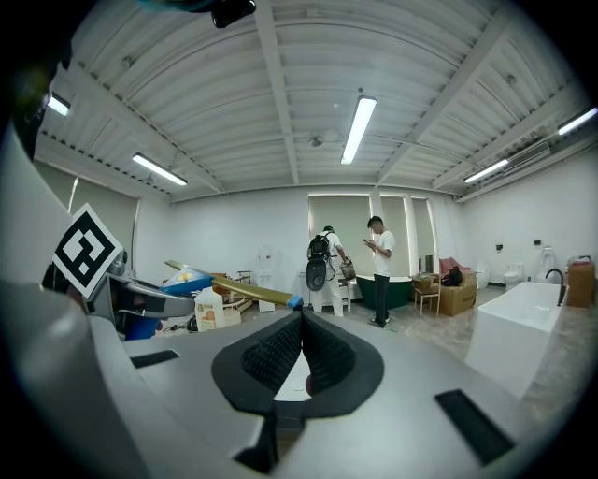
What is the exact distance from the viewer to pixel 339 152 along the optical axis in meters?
2.31

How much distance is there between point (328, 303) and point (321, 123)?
3056mm

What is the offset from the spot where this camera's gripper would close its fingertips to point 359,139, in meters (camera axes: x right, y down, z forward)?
(0.762, -1.407, 1.461)

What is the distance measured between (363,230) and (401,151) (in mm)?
1893

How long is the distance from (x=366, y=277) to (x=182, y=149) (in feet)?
14.22

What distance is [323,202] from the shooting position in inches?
133.41

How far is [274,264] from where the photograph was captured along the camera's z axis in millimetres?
2949

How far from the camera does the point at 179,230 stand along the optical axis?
3437 mm

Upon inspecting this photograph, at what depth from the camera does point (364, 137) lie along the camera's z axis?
1.64m

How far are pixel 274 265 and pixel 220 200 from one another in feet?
7.72

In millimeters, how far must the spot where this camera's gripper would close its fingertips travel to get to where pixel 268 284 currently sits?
2884

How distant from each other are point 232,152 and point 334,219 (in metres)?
2.57

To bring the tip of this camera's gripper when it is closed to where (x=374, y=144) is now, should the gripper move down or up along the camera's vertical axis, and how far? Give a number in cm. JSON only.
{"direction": "up", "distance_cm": 175.8}

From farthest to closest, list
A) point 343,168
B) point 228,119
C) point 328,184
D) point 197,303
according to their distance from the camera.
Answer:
point 328,184 > point 343,168 > point 228,119 > point 197,303

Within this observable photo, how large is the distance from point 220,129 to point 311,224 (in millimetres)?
2568

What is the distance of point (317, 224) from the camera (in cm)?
332.7

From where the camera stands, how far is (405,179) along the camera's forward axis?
9.852 ft

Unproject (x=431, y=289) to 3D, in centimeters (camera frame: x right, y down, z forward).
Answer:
(242.2, 89.4, 204.1)

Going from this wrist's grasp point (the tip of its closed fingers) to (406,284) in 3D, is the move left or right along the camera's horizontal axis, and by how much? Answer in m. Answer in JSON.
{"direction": "right", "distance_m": 2.160}

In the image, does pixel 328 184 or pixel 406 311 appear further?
pixel 328 184

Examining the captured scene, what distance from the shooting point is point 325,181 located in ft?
10.15

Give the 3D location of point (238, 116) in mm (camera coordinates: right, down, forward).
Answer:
(-849, -1677, 1432)

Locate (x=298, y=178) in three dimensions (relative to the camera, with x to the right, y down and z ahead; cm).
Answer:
(-8.7, -148.0, 312.6)

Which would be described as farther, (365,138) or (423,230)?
(423,230)

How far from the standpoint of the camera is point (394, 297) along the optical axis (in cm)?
240.4

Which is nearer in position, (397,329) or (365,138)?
(397,329)

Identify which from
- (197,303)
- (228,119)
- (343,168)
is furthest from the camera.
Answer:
(343,168)
